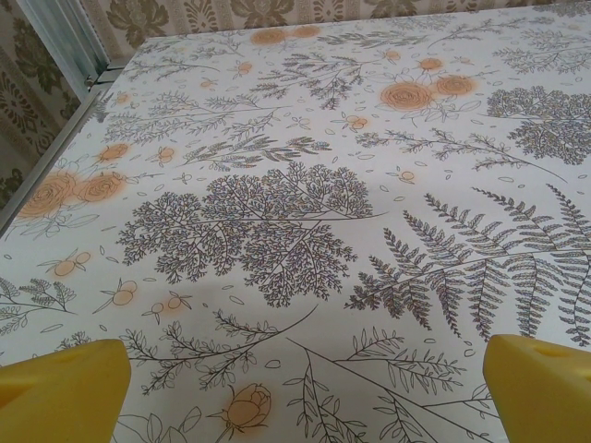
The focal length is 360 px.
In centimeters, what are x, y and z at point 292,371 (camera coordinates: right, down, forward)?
(-0.3, 6.7, 16.0)

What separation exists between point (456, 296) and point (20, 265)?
250 mm

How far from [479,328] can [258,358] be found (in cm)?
10.3

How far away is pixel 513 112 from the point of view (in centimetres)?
26.2

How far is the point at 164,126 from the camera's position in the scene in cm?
29.5

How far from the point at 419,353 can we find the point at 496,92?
0.224 metres

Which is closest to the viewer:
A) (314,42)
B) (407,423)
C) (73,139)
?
(407,423)

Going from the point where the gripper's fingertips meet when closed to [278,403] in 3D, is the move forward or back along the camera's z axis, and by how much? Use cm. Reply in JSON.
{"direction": "forward", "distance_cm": 5.9}

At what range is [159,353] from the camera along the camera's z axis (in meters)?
0.172

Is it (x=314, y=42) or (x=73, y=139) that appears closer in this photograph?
(x=73, y=139)

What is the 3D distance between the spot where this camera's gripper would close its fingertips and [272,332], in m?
0.083

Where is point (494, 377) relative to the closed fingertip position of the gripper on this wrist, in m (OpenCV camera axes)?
(0.047, 0.005, -0.004)

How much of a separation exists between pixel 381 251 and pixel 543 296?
79 mm

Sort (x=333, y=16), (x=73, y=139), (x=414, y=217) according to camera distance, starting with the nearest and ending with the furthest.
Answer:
1. (x=414, y=217)
2. (x=73, y=139)
3. (x=333, y=16)

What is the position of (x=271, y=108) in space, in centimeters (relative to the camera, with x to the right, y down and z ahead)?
(-2.3, -9.4, 29.6)

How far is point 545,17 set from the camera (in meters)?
0.352

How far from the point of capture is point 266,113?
0.958 ft

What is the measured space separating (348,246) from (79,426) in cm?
14.9

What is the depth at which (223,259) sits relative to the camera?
0.668ft

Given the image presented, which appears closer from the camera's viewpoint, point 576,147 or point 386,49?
point 576,147

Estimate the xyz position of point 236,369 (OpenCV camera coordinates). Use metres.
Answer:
(-0.028, 0.067, 0.163)

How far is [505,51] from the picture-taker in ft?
1.043

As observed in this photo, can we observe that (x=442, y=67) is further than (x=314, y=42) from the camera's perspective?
No

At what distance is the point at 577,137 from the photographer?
0.780 feet

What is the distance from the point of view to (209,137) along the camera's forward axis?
27.9 centimetres

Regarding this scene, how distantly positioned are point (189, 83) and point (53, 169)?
0.461 ft

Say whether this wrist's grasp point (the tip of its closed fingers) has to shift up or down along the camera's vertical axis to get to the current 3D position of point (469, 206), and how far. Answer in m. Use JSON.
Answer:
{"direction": "up", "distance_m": 0.044}
